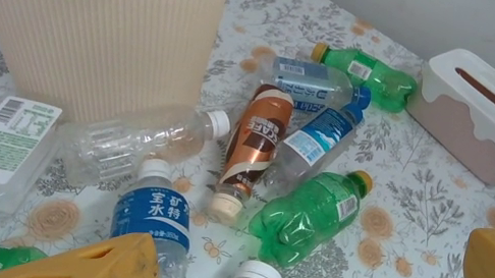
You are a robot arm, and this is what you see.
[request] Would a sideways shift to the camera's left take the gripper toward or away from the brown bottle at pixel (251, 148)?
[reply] toward
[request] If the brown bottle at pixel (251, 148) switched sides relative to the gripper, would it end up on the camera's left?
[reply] no
